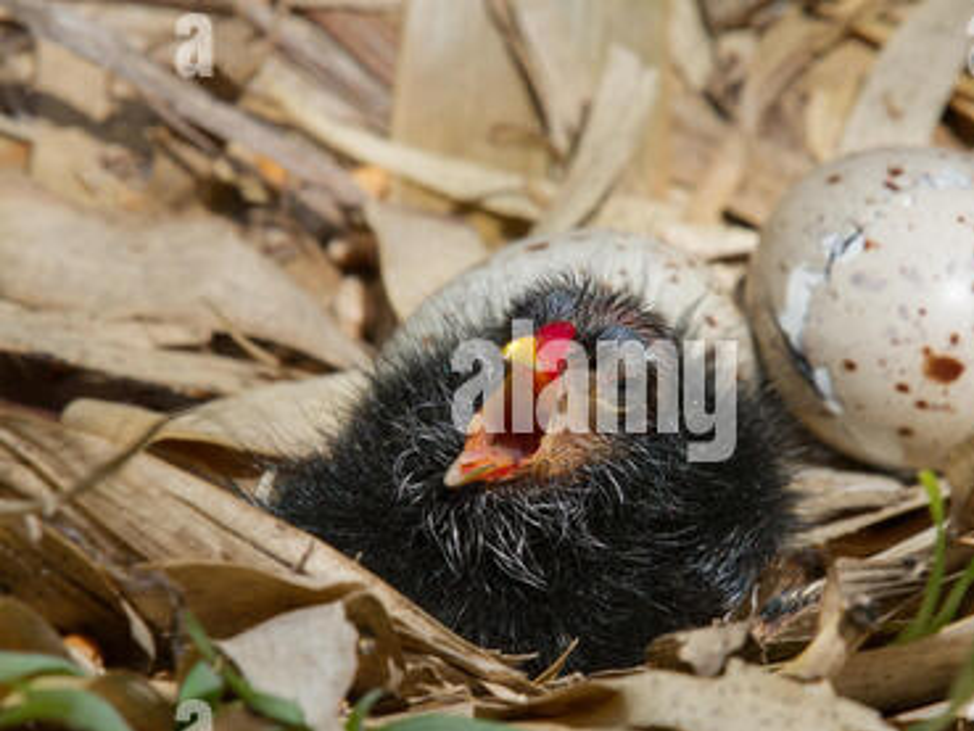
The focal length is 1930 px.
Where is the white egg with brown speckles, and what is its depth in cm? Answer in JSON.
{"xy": [914, 304], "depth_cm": 20.2}
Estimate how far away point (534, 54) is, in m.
0.260
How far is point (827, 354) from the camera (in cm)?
20.7
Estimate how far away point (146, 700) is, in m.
0.159
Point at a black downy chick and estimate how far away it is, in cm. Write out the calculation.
Position in the image: (547, 489)
Endpoints: (283, 468), (790, 531)
Span in pixels = √((790 - 283)² + (531 - 468)²) = 511 px
Real span ≈ 5.0 cm
Depth = focal length × real span / span in pixels = 1930 × 5.0 / 511 = 18.9 cm
